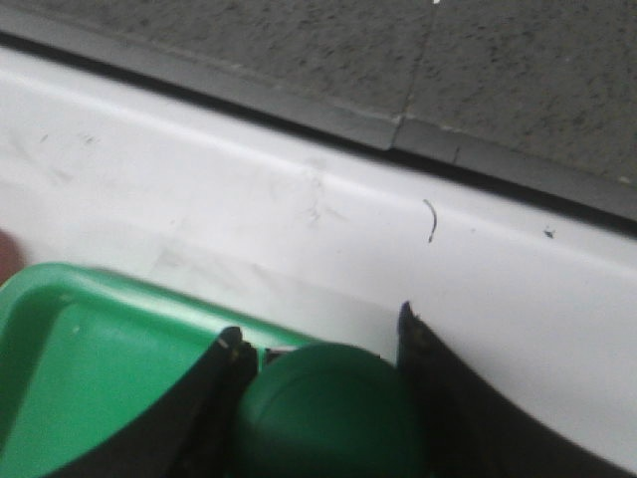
Prompt: what is distance between the spot at (249,374) and the spot at (276,385)
Report lengths in mm. Leave out the unit.
Response: 14

Prompt: From this vantage point, how far off is the spot at (296,97)? Report lengths in mm. Leave out the unit.
Response: 224

Prompt: If you measured from the camera, would the spot at (249,374) or the spot at (258,90) be closer?
Response: spot at (249,374)

Prompt: Camera distance of the spot at (313,332)? Report lengths in mm. Leave out the unit.
Response: 286

Prompt: How far off is the spot at (441,462) from the spot at (311,110)? Report lengths in mm. Leave out the unit.
Response: 177

Prompt: Is the spot at (276,385) further back in the scene than the spot at (311,110)?
Response: no

Prompt: What's the camera depth reading for the spot at (441,462)? Report lengths in mm. Leave out the unit.
Response: 83

